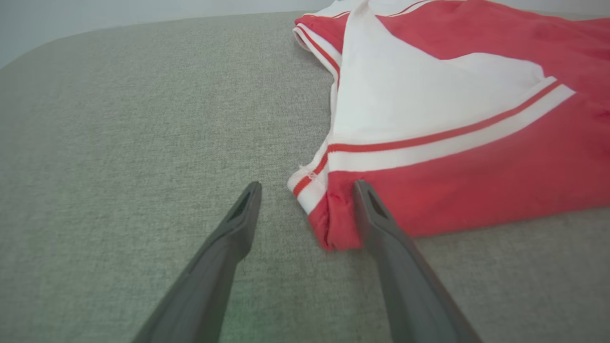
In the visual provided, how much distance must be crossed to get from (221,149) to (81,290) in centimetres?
8.9

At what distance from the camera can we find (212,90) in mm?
159

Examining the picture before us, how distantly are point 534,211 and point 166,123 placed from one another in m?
0.208

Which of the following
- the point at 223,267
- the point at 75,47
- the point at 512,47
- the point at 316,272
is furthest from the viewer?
the point at 75,47

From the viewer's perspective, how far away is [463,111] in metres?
0.136

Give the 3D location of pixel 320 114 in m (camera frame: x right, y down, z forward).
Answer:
(0.010, -0.042, 0.143)

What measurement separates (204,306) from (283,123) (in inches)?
4.16

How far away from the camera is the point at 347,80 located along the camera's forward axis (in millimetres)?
147

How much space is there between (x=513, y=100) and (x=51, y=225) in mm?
271

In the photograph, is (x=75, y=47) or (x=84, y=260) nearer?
(x=84, y=260)

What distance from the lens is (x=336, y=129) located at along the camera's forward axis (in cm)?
13.0

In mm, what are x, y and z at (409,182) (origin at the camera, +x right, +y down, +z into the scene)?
(52, 1, 113)

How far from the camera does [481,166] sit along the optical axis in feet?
0.378

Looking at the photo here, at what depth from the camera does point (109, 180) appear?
4.79 inches

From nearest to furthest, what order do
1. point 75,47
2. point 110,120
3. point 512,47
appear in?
point 110,120 < point 512,47 < point 75,47

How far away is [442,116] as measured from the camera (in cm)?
13.5

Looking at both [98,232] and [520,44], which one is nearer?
[98,232]

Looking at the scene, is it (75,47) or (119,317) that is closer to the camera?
(119,317)

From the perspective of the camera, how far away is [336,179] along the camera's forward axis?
0.372ft

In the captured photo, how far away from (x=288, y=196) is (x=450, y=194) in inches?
3.11

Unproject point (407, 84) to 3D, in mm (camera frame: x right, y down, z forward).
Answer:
(67, -63, 149)

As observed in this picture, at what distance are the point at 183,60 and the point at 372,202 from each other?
190 mm

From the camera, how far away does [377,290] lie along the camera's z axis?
0.094 meters
